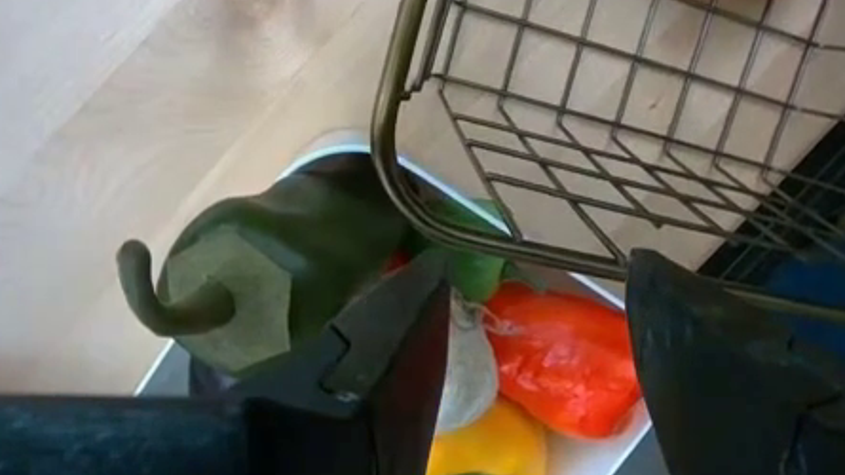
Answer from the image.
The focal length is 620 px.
[request] To crop this photo so the green vegetable at column 278, row 266 is cut out but the yellow pepper at column 487, row 456 stays in, which side should be trimmed: right or left?
A: right B: left
[reply] B: left
[request] If the green vegetable at column 278, row 266 is handed over to where the yellow pepper at column 487, row 456 sits, which way does it travel in the image, left or right?
A: left B: right
[reply] B: right
